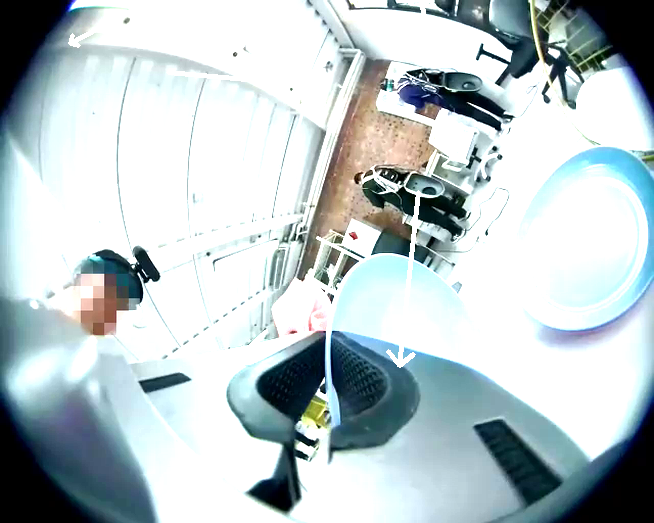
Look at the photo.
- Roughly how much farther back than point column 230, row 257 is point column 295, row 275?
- 2.33 meters
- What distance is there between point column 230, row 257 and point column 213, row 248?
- 0.36 meters
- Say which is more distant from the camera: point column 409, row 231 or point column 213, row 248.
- point column 409, row 231
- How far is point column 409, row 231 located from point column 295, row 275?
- 3.00 meters
